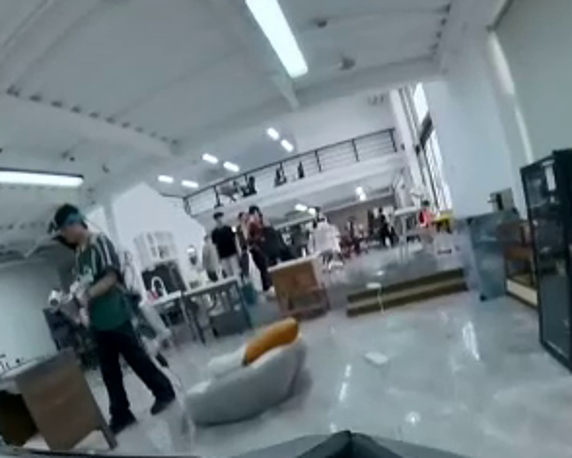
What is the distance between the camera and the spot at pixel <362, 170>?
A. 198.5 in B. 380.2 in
A. 198.5 in
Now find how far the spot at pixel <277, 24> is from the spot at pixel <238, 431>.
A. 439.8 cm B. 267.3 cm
B. 267.3 cm
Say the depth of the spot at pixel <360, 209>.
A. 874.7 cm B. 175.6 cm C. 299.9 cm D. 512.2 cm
D. 512.2 cm
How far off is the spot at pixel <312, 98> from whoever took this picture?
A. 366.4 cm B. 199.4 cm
A. 366.4 cm
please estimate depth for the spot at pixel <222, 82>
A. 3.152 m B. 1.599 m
A. 3.152 m
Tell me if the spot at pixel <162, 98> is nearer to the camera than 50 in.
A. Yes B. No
B. No
